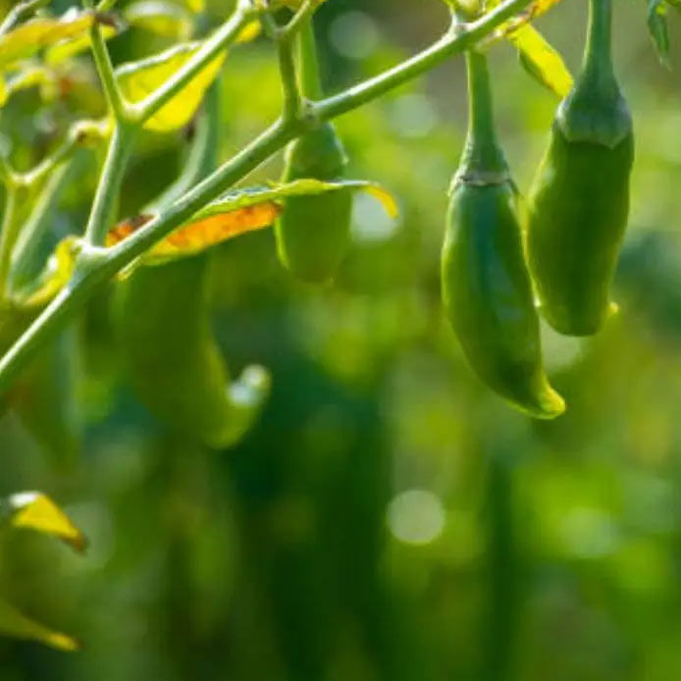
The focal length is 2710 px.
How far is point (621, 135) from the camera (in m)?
0.45
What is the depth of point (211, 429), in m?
0.53
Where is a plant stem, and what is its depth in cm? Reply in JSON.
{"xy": [439, 47], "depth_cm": 43.7}
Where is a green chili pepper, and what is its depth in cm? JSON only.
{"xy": [492, 266], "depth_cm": 45.5}
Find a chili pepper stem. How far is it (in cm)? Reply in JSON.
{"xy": [481, 123], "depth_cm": 46.9}
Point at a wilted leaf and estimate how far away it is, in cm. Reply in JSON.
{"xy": [238, 216], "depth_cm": 46.5}
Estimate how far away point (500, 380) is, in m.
0.46
